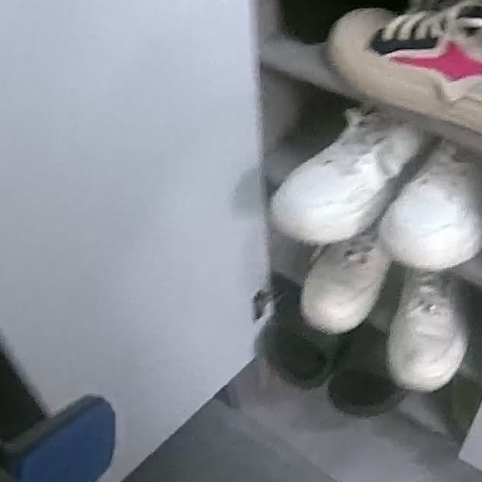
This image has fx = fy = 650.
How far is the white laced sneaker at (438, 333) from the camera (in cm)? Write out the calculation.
Real span ≈ 9.9 cm
Opposite edges: (390, 328), (467, 337)
Span in pixels = √((467 - 390)² + (337 - 328)²) = 78 px
Depth = focal length · real span / span in pixels = 650 · 9.9 / 78 = 82.5 cm
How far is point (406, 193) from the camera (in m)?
0.688
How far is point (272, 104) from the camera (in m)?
0.765
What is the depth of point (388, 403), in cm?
94.3
